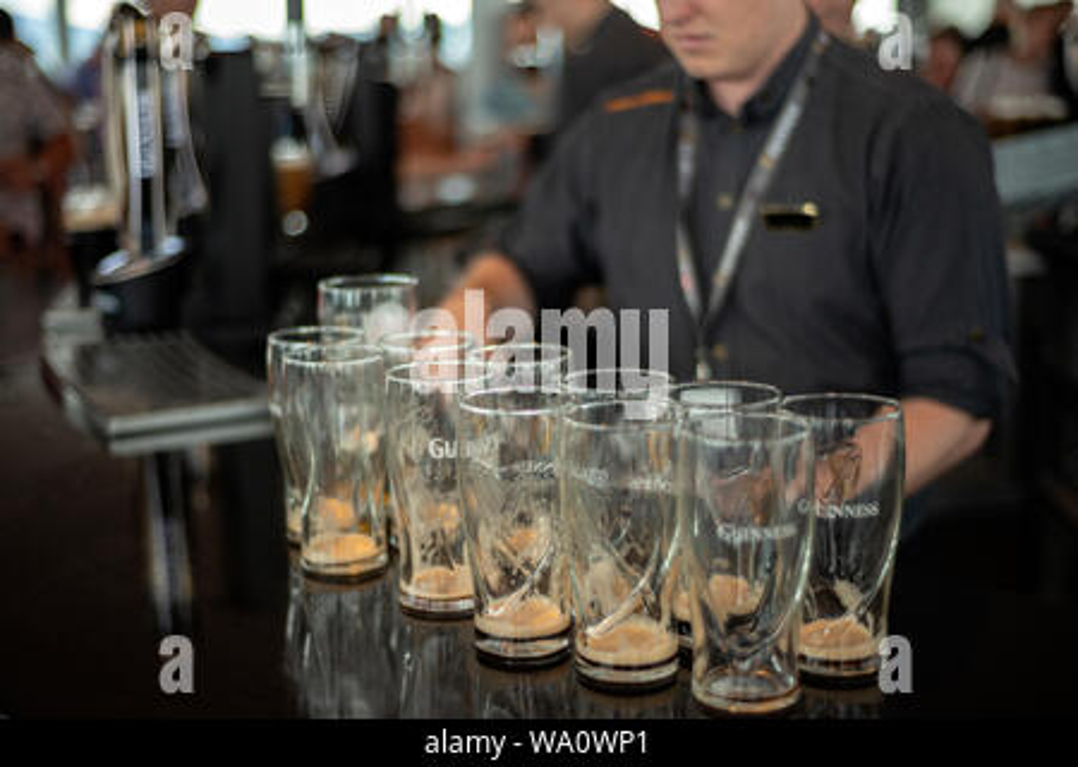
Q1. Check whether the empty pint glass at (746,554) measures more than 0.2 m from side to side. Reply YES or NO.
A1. NO

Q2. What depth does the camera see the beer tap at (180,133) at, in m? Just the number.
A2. 2.24

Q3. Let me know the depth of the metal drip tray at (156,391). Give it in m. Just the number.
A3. 1.92

